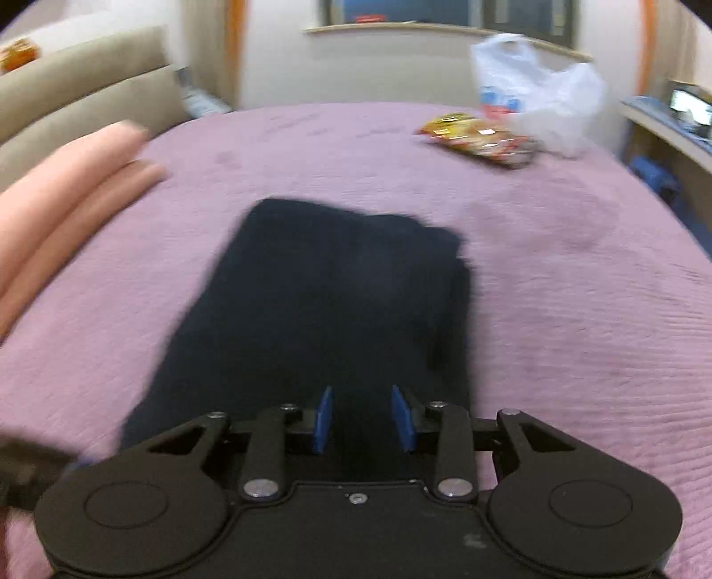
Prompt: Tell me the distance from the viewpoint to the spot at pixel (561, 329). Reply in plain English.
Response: 29.8 centimeters.

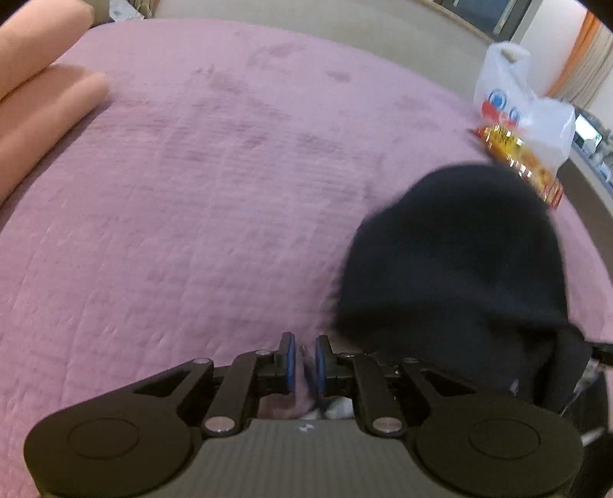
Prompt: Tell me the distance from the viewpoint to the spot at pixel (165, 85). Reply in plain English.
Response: 28.0 centimeters.

